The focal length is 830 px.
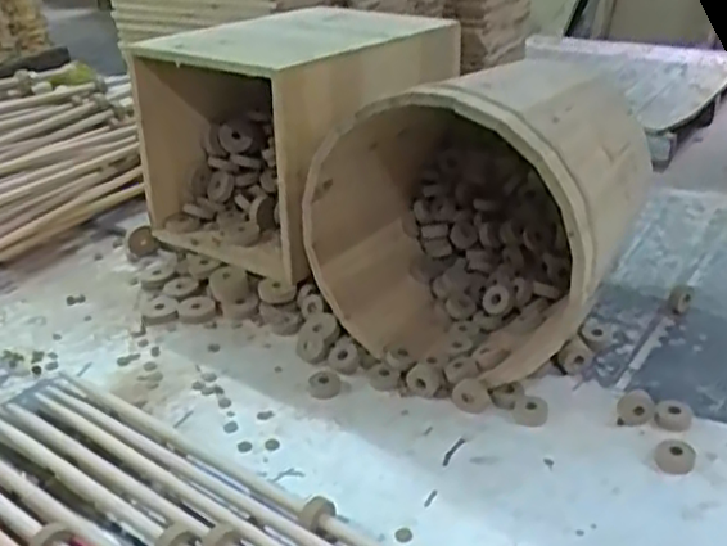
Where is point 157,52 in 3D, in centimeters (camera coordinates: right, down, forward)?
(-18.7, -20.0, 74.9)

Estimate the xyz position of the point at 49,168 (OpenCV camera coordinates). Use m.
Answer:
(-0.344, -0.114, 0.905)

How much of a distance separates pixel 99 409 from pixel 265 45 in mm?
402

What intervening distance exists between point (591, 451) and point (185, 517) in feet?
0.911

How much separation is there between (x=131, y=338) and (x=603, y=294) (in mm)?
426

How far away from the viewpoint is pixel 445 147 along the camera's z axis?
741 millimetres

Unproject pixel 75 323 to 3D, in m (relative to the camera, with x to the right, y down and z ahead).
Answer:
(-0.268, 0.047, 0.770)

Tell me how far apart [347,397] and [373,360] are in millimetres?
40

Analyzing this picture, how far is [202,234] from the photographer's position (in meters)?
0.831

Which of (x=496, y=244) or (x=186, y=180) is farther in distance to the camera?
(x=186, y=180)

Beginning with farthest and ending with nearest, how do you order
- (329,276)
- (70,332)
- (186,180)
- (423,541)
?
(186,180) > (70,332) > (329,276) > (423,541)

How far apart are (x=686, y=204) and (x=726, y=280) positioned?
0.525 ft

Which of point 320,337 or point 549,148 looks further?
point 320,337

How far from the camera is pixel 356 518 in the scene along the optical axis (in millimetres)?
537

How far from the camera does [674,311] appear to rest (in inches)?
28.08

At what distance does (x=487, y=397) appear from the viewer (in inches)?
24.33

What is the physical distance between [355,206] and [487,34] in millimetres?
1204

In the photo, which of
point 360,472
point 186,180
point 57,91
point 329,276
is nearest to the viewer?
point 360,472

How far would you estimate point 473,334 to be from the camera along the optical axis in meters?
0.679

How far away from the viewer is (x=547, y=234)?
70.8cm

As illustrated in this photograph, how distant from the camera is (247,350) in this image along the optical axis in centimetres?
71.1

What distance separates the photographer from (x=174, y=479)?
0.566 meters

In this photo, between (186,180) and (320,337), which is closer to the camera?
(320,337)
